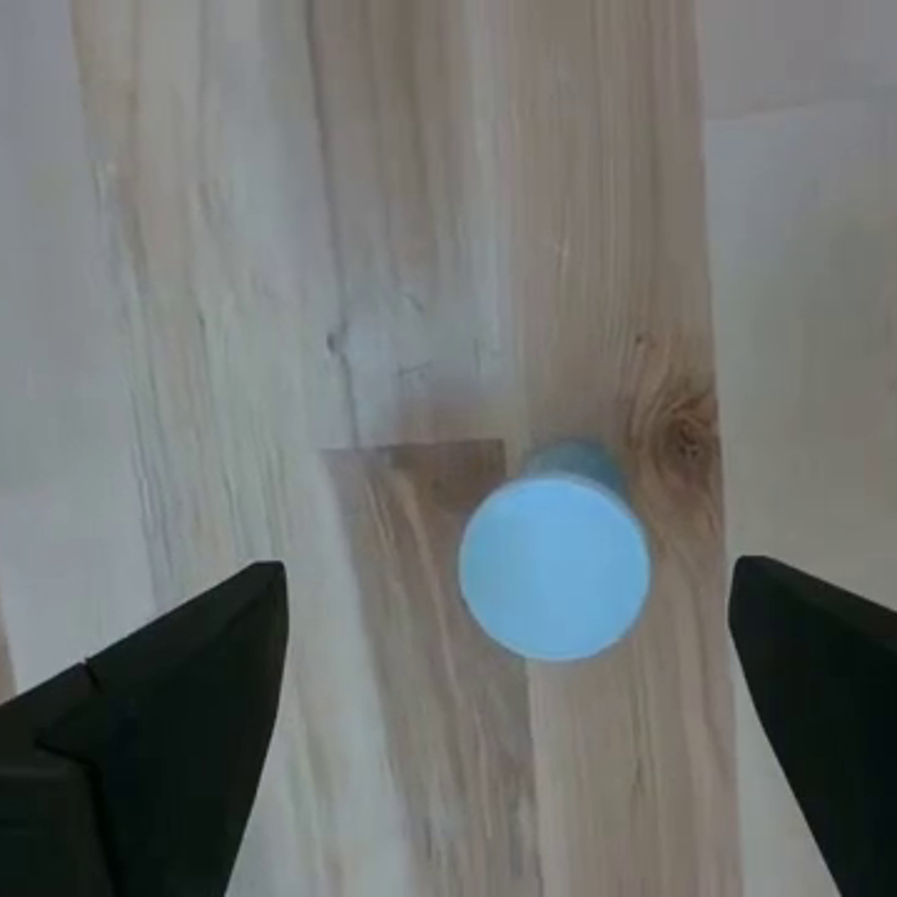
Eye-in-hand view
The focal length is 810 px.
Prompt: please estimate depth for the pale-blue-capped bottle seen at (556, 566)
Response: Estimated at 0.110 m.

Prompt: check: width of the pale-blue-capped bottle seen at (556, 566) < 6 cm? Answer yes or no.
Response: Yes

